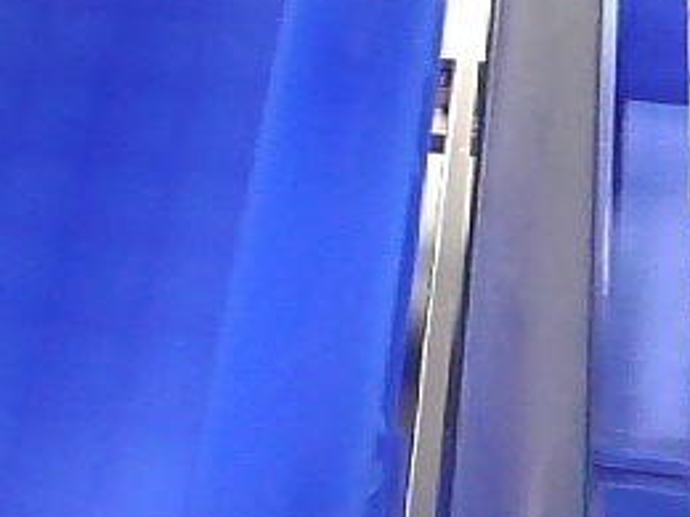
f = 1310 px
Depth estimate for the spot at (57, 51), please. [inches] The depth is 12.5 inches.
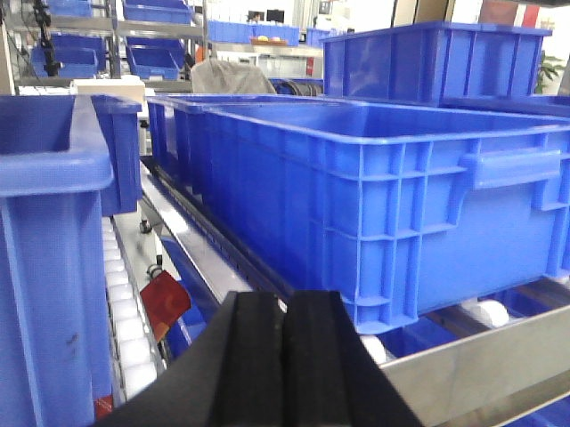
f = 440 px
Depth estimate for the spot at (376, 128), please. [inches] The depth is 30.6 inches.
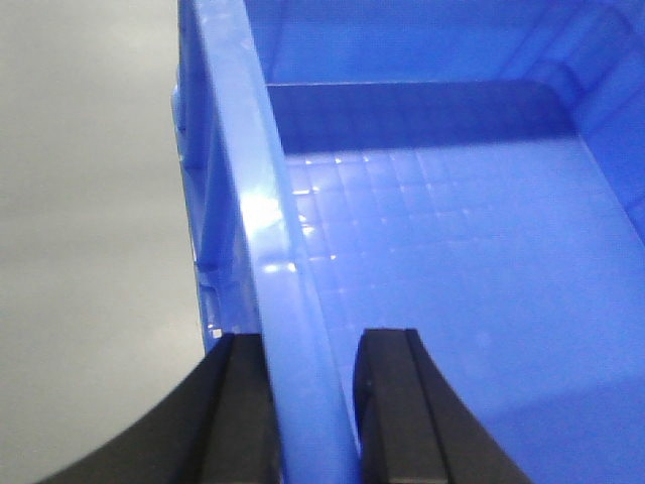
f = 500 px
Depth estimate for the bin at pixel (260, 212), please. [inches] The depth is 4.1 inches.
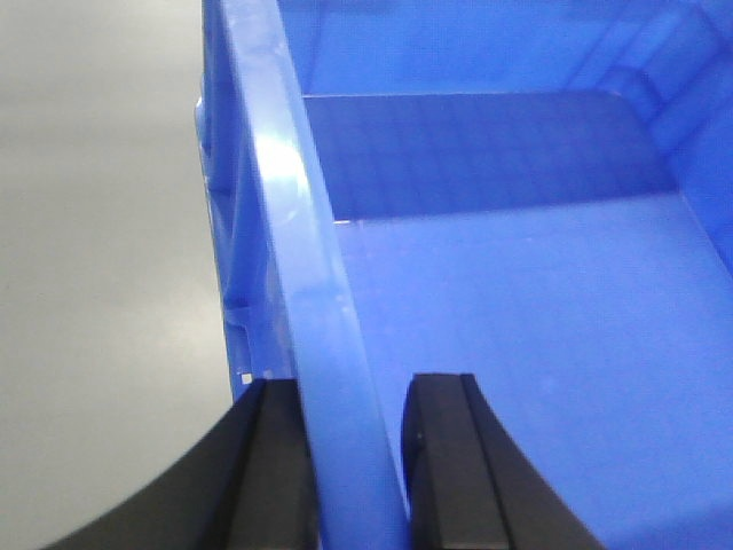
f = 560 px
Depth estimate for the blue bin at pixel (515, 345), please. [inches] The depth is 12.1 inches.
